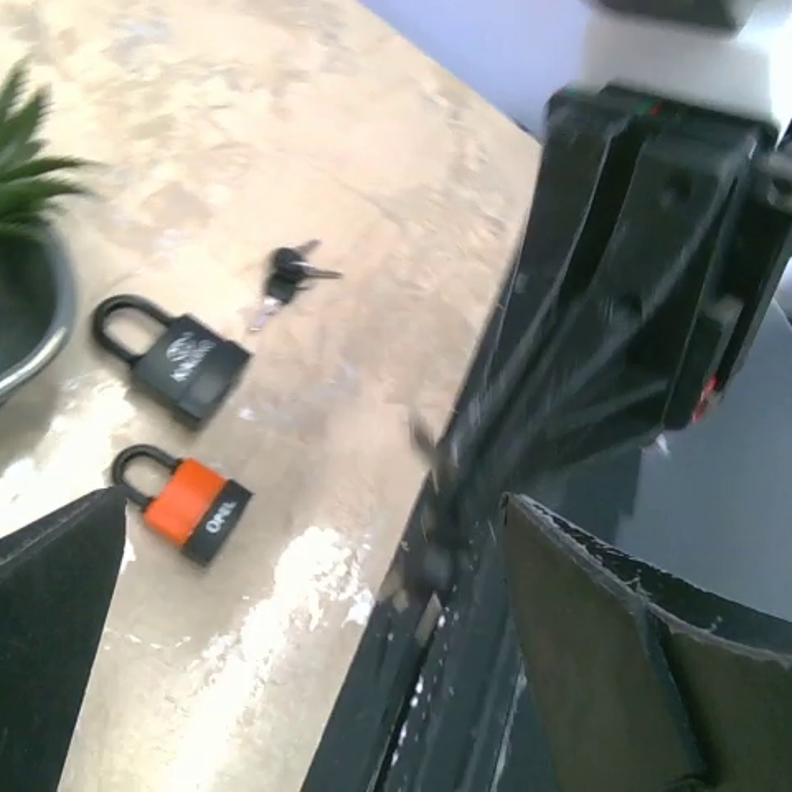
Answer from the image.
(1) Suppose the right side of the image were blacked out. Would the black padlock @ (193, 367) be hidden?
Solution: No
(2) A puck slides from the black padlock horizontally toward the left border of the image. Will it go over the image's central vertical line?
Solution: No
